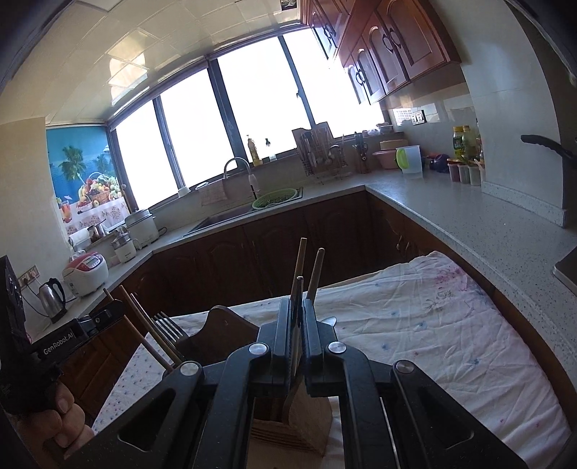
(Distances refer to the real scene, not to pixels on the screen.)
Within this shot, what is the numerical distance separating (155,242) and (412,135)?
2.123 m

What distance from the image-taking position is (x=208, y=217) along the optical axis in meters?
1.745

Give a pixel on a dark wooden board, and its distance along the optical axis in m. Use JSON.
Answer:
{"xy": [224, 331], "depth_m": 0.189}

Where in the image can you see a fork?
[169,326]

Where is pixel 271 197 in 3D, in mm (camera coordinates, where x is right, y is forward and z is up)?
(-139, 1419, 324)

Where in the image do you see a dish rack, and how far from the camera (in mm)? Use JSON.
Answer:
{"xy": [322, 158], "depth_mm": 1388}

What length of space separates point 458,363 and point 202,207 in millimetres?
1916

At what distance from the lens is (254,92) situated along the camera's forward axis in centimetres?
155.0

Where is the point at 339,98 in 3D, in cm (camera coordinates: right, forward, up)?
(38.6, 153.3, 125.4)

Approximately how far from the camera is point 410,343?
27.4 cm

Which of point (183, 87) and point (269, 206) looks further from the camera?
point (183, 87)

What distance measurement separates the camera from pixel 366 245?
4.054ft

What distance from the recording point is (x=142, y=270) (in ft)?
3.947

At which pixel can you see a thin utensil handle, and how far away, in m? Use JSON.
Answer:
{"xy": [299, 284], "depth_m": 0.135}

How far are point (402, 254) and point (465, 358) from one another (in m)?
0.608

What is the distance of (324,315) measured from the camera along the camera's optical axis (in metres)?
0.398

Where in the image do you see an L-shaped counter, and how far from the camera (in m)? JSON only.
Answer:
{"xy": [468, 216], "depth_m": 0.440}

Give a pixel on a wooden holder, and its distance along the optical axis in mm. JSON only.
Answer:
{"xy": [307, 418], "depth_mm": 143}

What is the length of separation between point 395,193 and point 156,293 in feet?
4.917

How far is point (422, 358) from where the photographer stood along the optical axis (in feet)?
0.794

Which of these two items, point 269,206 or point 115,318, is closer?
point 115,318

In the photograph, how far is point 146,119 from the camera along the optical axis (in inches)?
63.11

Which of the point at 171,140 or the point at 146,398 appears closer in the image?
the point at 146,398
